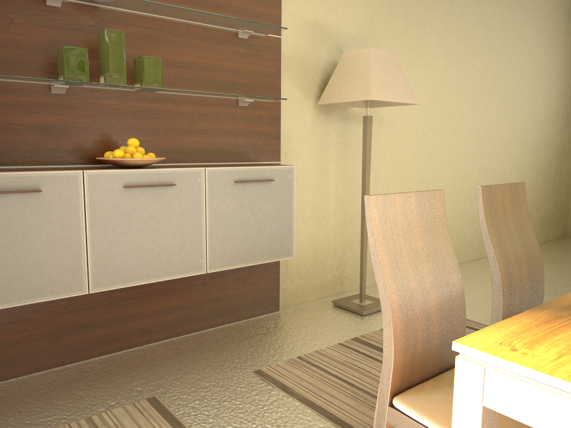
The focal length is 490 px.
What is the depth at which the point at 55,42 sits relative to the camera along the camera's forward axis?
2387 millimetres

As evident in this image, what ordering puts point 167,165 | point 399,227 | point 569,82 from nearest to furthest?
point 399,227, point 167,165, point 569,82

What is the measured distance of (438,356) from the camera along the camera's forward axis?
148 centimetres

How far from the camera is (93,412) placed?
2.15m

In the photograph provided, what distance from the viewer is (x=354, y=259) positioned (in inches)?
155

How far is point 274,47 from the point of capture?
3.19 m

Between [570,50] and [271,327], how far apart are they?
519cm

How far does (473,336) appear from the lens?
0.95 m

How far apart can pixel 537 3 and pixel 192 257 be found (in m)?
4.87

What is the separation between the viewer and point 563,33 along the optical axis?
576 centimetres

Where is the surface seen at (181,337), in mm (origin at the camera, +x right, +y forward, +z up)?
(-627, 2979, -748)

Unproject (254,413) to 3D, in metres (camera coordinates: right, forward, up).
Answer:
(-0.13, 2.15, -0.87)

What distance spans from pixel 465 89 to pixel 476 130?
0.44 m

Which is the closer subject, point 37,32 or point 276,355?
point 37,32

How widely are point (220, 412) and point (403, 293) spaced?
3.86ft

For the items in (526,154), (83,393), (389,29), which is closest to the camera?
(83,393)

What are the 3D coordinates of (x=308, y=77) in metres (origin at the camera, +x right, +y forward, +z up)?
(0.16, 3.44, 0.95)

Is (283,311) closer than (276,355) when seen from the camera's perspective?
No

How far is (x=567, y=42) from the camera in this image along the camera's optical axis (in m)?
5.85

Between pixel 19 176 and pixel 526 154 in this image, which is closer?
pixel 19 176

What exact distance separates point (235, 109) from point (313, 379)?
1.65 meters

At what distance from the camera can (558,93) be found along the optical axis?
585 cm

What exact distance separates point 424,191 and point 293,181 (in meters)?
1.51
